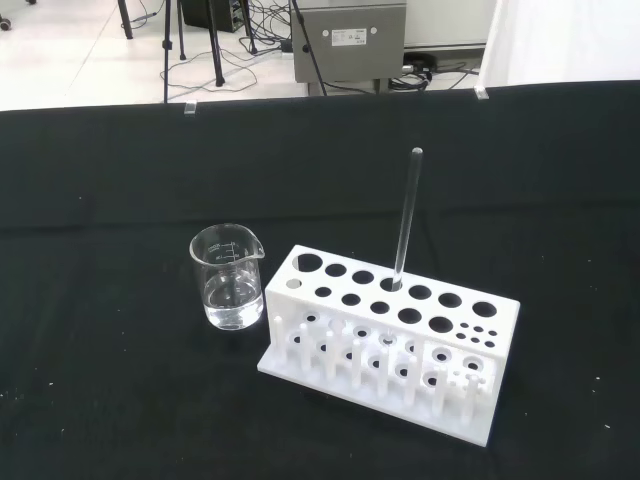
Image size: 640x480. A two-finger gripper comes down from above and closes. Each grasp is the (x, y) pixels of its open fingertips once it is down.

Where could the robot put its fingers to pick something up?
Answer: [[184, 272], [271, 257]]

